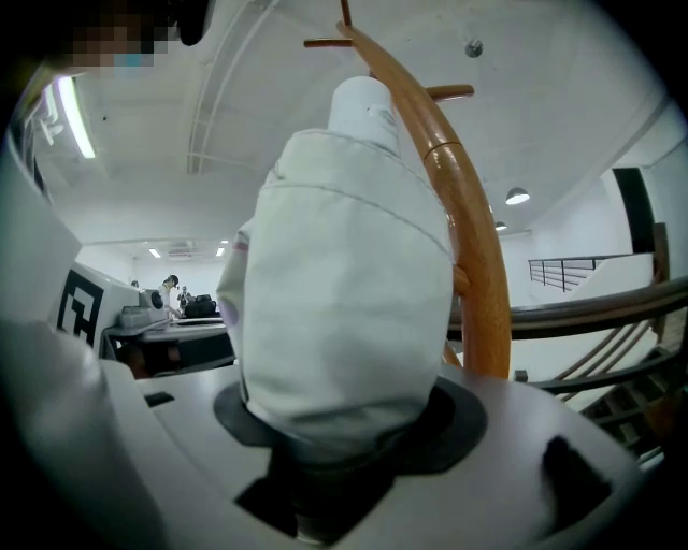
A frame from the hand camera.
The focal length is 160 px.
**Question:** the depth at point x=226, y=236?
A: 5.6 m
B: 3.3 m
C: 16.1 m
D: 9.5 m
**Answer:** B

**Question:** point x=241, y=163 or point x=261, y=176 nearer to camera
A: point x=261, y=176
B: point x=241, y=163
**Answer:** B

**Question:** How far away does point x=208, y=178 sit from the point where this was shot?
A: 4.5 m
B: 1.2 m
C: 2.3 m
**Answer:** C

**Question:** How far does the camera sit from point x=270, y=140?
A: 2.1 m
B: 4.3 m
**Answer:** A

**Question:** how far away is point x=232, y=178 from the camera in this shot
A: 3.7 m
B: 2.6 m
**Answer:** B

